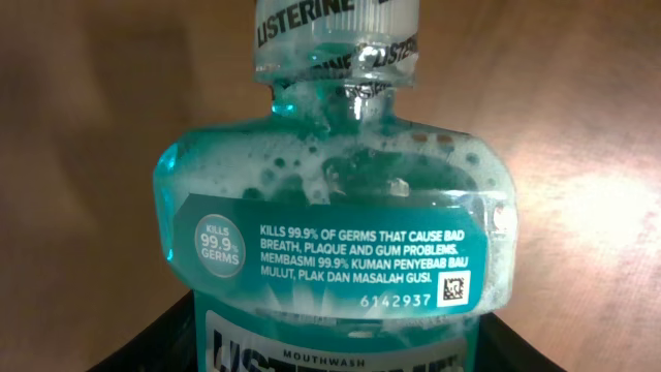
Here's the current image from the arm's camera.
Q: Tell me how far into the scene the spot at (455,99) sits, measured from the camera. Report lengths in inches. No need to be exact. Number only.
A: 6
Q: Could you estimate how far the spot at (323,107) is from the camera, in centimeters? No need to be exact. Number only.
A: 7
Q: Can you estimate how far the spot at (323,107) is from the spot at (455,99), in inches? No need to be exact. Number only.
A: 4
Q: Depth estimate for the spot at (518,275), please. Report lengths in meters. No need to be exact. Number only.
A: 0.17
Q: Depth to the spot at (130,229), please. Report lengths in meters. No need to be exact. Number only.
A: 0.15
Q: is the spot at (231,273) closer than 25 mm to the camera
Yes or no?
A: no
